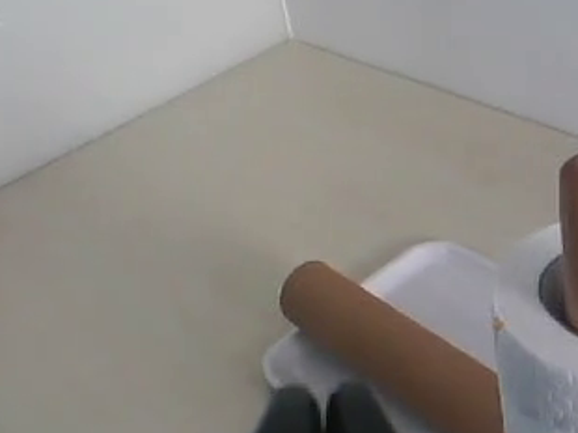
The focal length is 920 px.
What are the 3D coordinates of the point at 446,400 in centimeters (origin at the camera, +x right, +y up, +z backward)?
(9.9, -11.5, -57.5)

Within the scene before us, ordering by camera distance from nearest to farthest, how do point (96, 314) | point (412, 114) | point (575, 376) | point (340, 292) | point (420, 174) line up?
1. point (575, 376)
2. point (340, 292)
3. point (96, 314)
4. point (420, 174)
5. point (412, 114)

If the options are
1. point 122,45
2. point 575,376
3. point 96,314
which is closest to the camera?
point 575,376

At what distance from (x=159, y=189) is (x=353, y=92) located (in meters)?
0.25

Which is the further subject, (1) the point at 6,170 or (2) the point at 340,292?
(1) the point at 6,170

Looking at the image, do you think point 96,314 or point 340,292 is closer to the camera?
point 340,292

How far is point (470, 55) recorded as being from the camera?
0.93 m

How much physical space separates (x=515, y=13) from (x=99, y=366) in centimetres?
48.5

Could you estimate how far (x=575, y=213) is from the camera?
0.26m

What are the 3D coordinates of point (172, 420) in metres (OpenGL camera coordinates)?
(-0.084, -0.148, -0.676)

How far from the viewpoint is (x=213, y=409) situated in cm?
67.5

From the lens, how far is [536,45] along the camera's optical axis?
0.85 metres

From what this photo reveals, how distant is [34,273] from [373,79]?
1.444ft

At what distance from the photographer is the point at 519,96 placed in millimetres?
901

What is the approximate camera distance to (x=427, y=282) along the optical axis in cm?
73.6

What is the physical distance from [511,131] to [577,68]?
0.10m

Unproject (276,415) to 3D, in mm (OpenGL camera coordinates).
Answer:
(-1, -23, -106)

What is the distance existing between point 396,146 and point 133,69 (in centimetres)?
35.1

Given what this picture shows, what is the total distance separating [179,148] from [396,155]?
0.26 meters

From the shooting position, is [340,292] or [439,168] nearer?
[340,292]

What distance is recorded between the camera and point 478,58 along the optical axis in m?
0.92

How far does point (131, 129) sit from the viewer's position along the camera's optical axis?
1098mm

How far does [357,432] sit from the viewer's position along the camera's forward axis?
0.10 metres
